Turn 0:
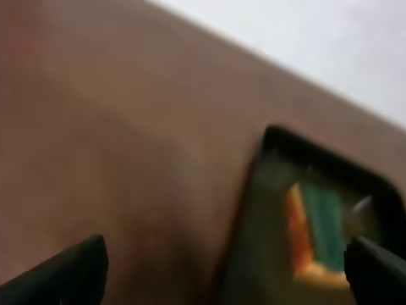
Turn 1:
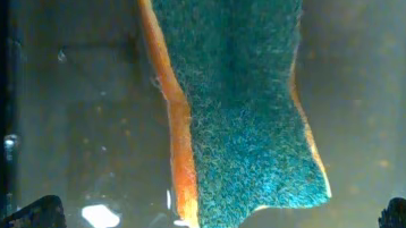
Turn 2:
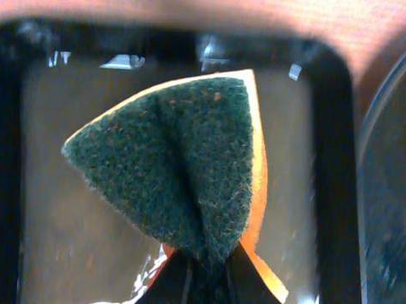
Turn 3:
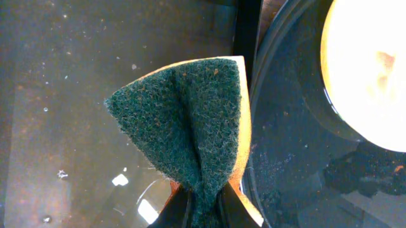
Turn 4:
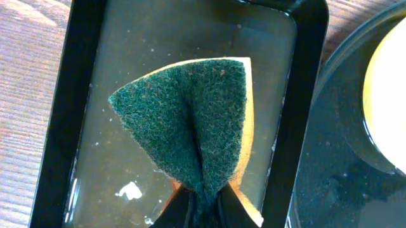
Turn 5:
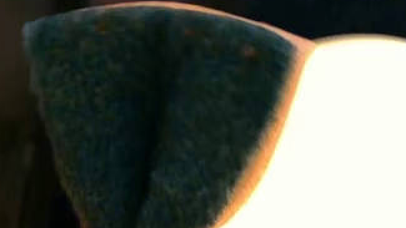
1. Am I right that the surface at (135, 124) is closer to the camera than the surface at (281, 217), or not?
Yes
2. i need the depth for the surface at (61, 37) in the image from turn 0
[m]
0.387 m
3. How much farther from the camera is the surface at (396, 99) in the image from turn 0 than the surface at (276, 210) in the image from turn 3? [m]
0.320 m
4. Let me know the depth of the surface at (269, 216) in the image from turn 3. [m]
0.189 m
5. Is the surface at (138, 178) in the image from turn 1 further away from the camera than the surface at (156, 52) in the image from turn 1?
Yes
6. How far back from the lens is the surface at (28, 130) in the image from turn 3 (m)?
0.152 m
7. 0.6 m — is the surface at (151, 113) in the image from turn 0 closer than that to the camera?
Yes
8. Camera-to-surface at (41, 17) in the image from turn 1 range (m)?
0.134 m
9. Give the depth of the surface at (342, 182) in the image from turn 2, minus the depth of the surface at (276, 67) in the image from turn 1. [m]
0.035 m
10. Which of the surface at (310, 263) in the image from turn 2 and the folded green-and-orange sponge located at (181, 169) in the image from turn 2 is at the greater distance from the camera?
The surface at (310, 263) in the image from turn 2
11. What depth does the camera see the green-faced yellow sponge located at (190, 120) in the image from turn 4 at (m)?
0.081 m
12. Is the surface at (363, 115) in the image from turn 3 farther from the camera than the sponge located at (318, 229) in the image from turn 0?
No
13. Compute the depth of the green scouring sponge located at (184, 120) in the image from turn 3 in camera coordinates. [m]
0.078 m
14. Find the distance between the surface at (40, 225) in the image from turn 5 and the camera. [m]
0.119 m
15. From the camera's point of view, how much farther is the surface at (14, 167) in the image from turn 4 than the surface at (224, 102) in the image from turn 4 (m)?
0.103 m
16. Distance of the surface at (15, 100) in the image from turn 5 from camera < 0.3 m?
Yes
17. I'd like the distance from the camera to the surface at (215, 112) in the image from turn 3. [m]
0.074 m
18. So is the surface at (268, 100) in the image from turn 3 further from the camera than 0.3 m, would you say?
No
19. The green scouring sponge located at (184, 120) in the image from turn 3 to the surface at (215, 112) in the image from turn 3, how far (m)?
0.013 m
